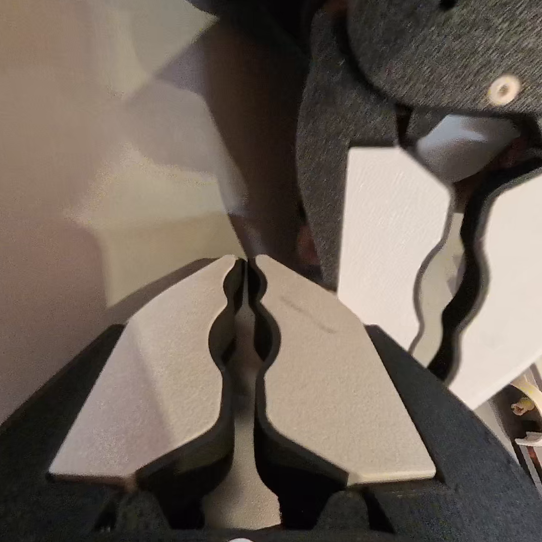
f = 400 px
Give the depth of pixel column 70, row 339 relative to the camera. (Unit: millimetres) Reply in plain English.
Seen from the camera, pixel column 70, row 339 lies at a depth of 126 mm.
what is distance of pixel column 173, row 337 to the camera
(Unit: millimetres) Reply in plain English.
Pixel column 173, row 337 appears at a camera distance of 90 mm.
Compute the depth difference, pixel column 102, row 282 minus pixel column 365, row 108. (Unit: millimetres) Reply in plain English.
Behind pixel column 365, row 108, at a greater camera distance, sits pixel column 102, row 282, by 31 mm.
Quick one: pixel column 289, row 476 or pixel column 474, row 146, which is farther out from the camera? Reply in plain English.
Looking at pixel column 474, row 146 and pixel column 289, row 476, the one further back is pixel column 474, row 146.
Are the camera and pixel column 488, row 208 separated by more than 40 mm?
Yes.
